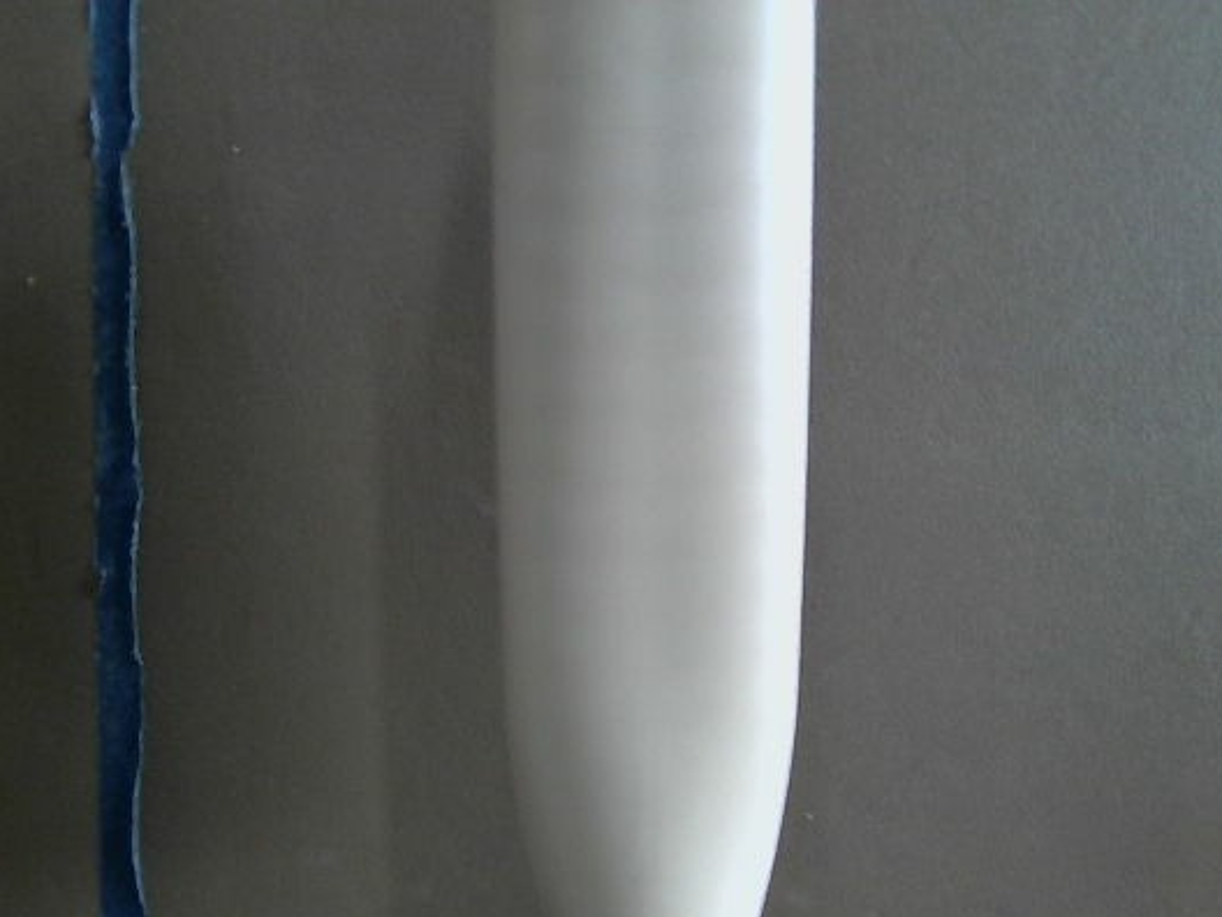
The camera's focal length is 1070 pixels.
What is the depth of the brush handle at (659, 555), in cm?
11.2
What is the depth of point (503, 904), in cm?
23.1
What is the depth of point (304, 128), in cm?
21.8
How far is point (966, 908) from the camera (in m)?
0.231
